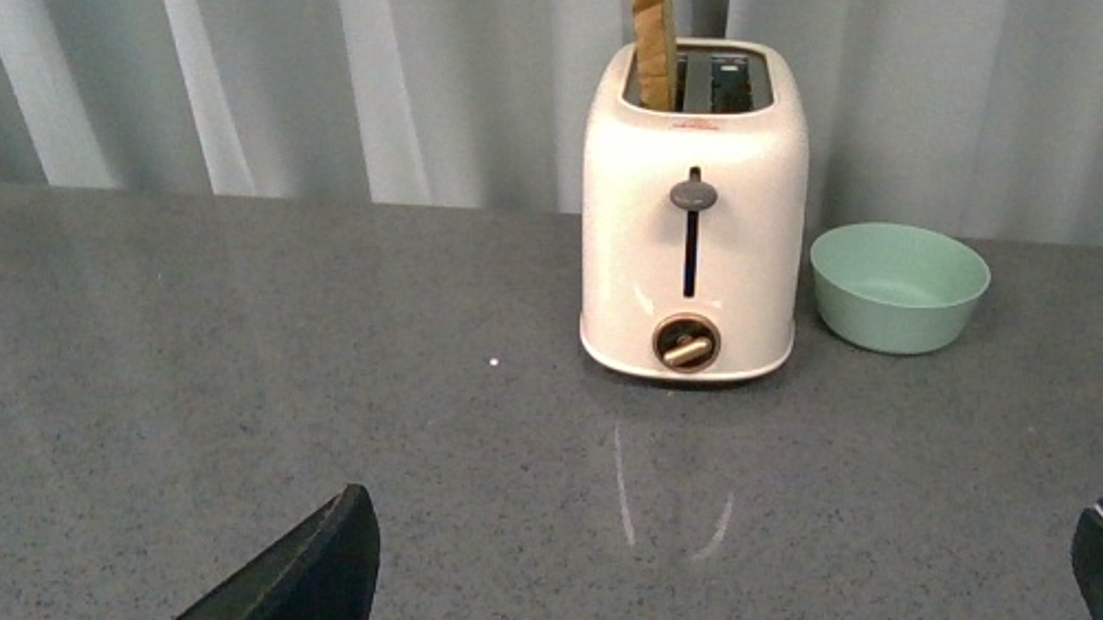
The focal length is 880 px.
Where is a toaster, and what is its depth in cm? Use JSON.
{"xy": [693, 187], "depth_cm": 44.9}
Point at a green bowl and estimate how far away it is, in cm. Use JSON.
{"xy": [877, 275], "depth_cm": 65.7}
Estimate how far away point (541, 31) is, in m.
0.701
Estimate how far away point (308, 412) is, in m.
0.525
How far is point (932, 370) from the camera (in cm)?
57.4
